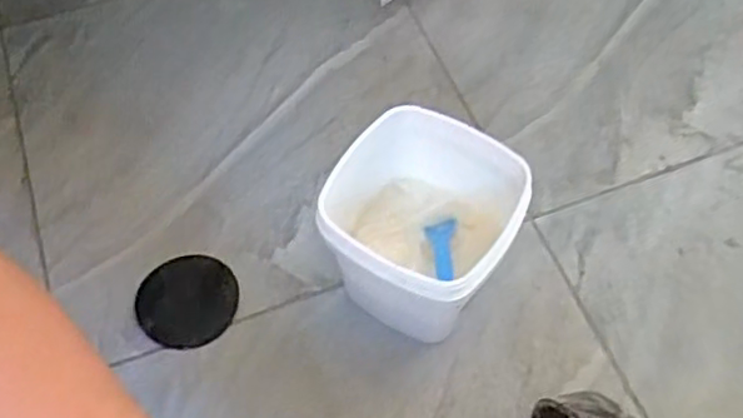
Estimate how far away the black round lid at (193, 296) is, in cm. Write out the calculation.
Edges: (134, 301), (239, 301)
Physical size: about 6.4 cm
Apparent size = 239 - 134 = 105 px
Focal length: about 760 px
Depth = focal length * physical size / apparent size = 760 * 6.4 / 105 = 46.3 cm
